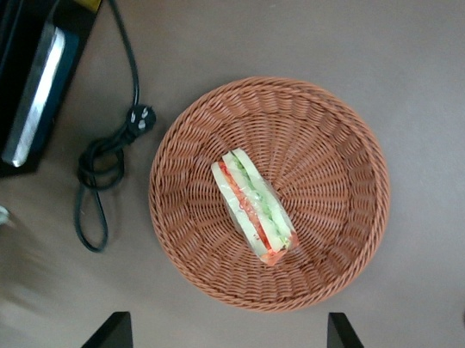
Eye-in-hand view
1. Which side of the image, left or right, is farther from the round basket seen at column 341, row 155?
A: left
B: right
A
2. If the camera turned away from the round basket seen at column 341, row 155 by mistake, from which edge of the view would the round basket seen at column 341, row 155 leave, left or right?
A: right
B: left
A
